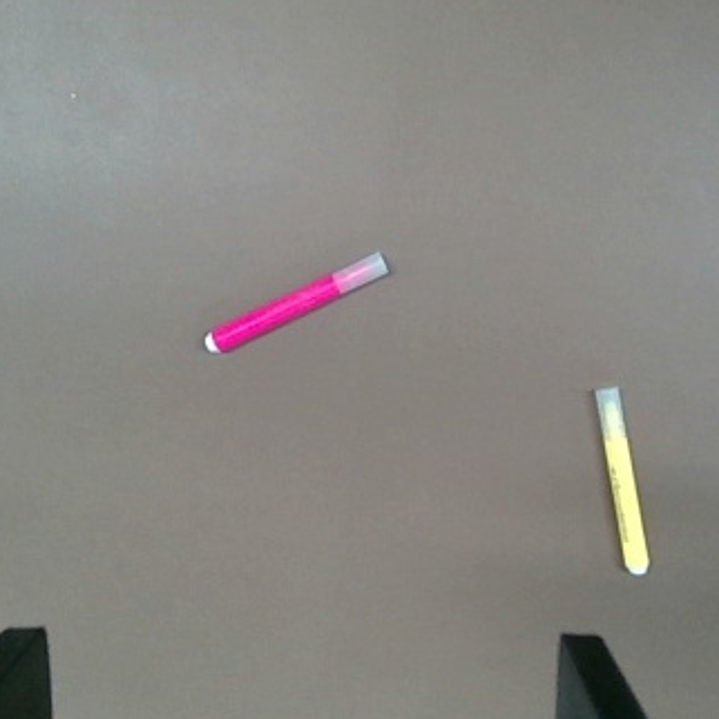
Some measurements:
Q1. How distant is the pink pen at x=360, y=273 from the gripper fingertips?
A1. 43.5 centimeters

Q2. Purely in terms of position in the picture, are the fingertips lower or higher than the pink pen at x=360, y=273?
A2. lower

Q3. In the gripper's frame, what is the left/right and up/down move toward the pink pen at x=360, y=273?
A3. 0.9 centimeters right, 5.4 centimeters up

